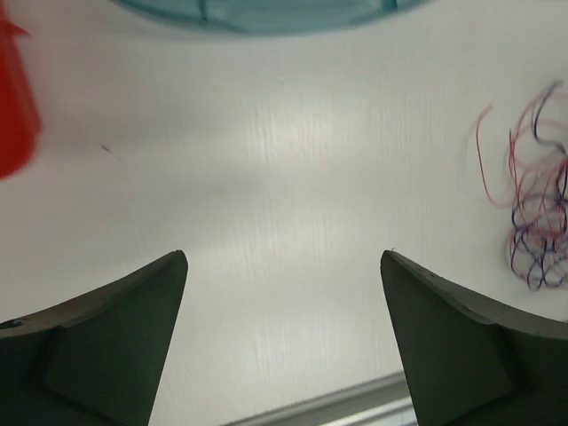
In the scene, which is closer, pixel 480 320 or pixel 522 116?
pixel 480 320

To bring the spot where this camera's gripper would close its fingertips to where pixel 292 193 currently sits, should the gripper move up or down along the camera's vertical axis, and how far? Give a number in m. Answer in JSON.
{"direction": "up", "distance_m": 0.042}

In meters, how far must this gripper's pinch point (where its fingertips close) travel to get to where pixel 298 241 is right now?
0.158

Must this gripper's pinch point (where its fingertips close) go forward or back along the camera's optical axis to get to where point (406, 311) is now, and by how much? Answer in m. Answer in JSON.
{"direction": "back", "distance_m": 0.034}

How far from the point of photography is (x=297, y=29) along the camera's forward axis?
255mm

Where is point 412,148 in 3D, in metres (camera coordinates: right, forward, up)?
(0.122, 0.303, 0.067)

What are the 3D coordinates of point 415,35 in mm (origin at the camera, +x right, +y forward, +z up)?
(116, 276, 155)

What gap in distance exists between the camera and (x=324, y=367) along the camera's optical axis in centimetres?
35.6

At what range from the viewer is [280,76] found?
10.37 inches

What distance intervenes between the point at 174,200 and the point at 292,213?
0.097 m

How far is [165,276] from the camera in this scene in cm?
12.4

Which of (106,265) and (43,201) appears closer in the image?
(43,201)

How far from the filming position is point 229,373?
33.1 cm

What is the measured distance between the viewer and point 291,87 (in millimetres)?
267

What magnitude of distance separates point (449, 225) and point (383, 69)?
0.532 feet

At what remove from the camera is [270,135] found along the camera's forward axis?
10.78 inches

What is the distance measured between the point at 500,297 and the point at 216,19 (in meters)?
0.394

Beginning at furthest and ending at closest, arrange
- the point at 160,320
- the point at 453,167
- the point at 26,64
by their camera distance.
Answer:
the point at 453,167
the point at 26,64
the point at 160,320

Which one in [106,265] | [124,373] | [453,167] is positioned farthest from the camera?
[453,167]

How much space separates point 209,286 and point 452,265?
24.4cm

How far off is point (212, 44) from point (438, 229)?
25.9cm

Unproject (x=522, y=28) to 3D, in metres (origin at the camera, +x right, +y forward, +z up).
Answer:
(0.220, 0.295, 0.173)

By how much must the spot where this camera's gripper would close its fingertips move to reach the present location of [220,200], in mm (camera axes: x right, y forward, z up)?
(-42, 130, 36)

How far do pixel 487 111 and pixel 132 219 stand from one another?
1.064 feet

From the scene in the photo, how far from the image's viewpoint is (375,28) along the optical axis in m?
0.268

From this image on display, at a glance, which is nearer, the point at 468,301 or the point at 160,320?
the point at 468,301

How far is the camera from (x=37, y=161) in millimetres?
242
